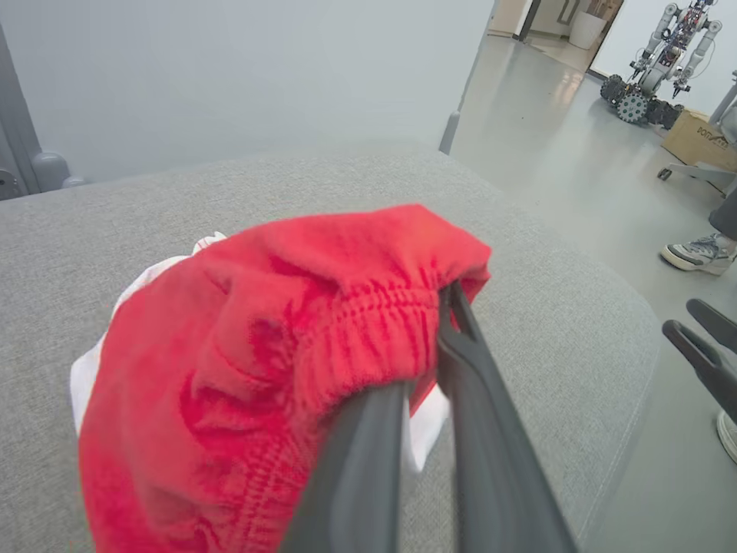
point (104, 79) or point (575, 39) farther away: Point (575, 39).
sensor-to-point (723, 243) distance: 113.3 cm.
point (6, 133) depth from viewpoint: 54.1 cm.
foreground pick, point (295, 150) vs point (586, 329): Point (586, 329).
point (617, 106) z distance from camera: 256.5 cm.
distance from point (104, 79) to point (586, 329): 73.2 cm.
